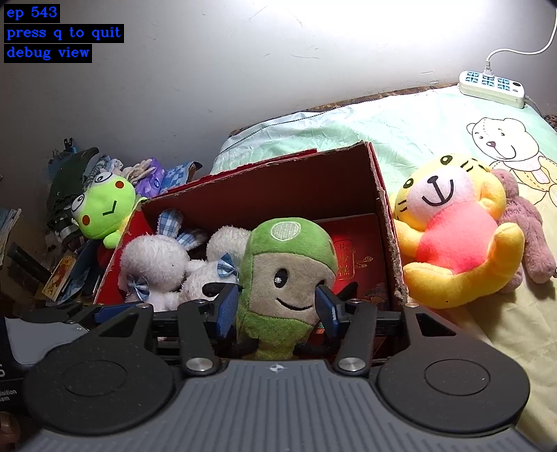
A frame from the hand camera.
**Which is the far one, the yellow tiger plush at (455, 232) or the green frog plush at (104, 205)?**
the green frog plush

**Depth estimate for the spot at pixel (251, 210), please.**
roughly 0.303 m

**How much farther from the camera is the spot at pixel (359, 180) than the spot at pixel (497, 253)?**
roughly 0.099 m

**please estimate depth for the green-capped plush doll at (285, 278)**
roughly 0.182 m

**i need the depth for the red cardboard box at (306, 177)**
roughly 0.259 m

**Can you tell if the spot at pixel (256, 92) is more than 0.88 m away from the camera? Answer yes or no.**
no

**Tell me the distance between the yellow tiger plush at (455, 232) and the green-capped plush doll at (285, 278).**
roughly 0.157 m

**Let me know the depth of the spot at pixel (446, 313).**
roughly 0.207 m

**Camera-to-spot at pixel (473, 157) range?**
roughly 0.220 m

